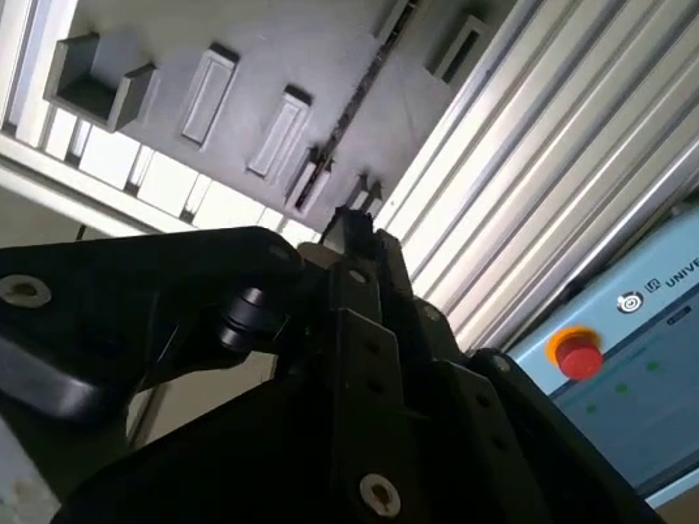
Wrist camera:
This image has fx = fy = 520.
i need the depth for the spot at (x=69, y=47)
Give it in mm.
~260 millimetres
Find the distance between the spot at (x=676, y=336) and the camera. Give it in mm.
~367 millimetres
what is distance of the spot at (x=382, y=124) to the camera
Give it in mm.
~312 millimetres
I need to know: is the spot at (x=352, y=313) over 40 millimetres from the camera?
yes
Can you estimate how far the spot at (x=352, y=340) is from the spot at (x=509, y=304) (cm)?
~32.3 centimetres
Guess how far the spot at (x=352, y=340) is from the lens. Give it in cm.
~9.0 centimetres
